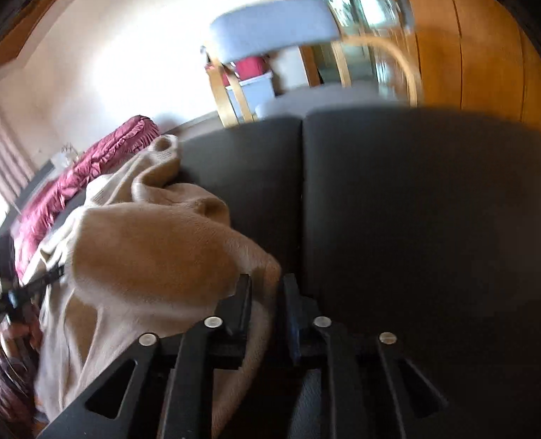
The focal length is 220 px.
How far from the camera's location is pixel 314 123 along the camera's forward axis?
0.303 m

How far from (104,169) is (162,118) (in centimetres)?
151.4

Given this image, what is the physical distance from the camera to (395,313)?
0.373 feet

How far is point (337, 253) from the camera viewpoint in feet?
0.519

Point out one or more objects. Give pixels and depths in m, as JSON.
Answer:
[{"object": "sweater", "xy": [145, 258], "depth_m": 0.121}]

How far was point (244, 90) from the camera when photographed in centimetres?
176.7

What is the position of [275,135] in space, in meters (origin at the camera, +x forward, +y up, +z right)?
(0.318, 0.130, 0.009)

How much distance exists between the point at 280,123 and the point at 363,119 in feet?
0.453

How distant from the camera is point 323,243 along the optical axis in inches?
6.61

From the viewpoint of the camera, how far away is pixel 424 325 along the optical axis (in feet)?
0.332

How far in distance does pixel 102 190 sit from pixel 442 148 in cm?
43.1

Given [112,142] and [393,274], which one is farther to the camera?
[112,142]

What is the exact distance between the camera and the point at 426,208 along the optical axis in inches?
6.24

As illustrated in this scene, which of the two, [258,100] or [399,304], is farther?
[258,100]

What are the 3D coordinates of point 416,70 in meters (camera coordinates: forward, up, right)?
(0.364, 0.388, 0.383)

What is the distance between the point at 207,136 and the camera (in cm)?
37.9

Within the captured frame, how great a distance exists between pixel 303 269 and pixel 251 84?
2.030 m

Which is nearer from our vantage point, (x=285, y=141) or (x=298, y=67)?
(x=285, y=141)
